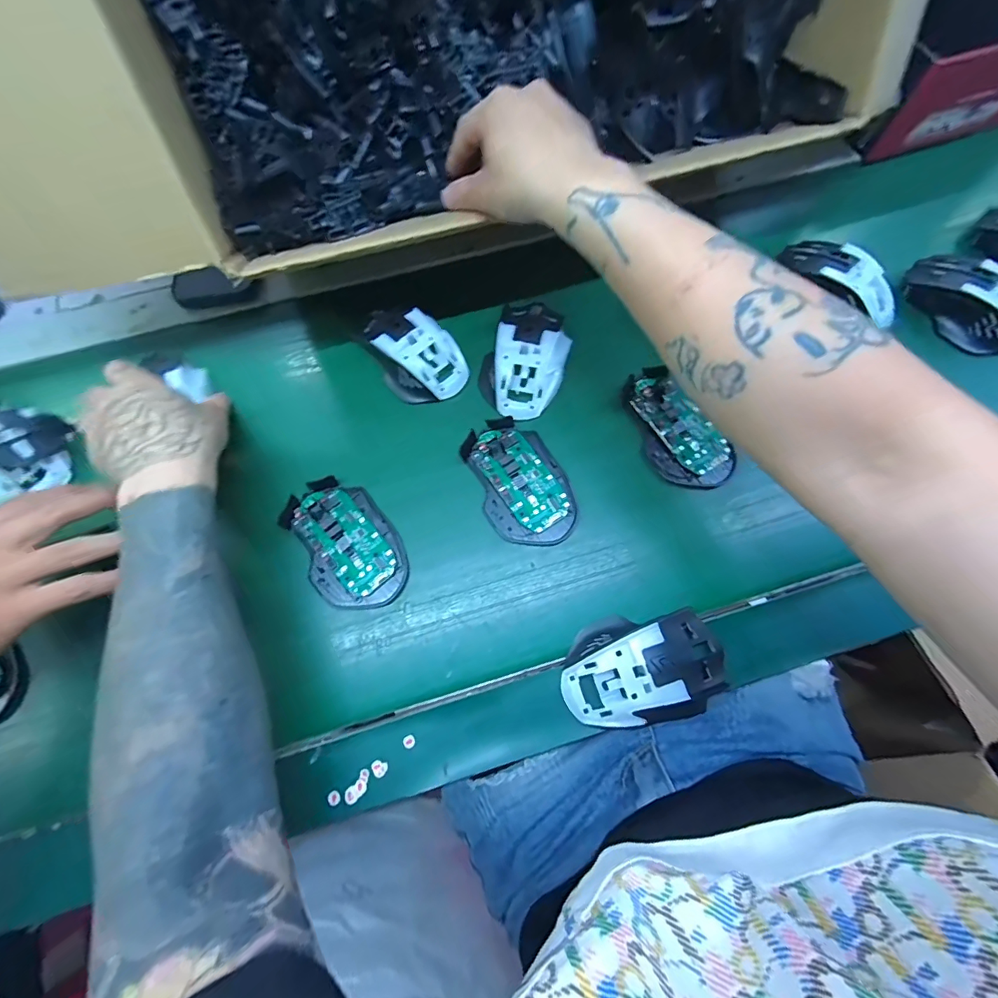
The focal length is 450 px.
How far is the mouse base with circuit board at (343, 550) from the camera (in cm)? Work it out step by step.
Endpoints: (312, 481), (383, 606)
True size ≈ 11.6 cm
Size in pixels = √((383 − 312)² + (606 − 481)²) = 144 px
Distance = focal length × true size ÷ size in pixels = 450 × 11.6 ÷ 144 = 36.2 cm
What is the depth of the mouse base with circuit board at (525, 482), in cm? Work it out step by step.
Endpoints: (493, 419), (547, 546)
True size ≈ 11.7 cm
Size in pixels = √((547 − 493)² + (546 − 419)²) = 138 px
Distance = focal length × true size ÷ size in pixels = 450 × 11.7 ÷ 138 = 38.2 cm
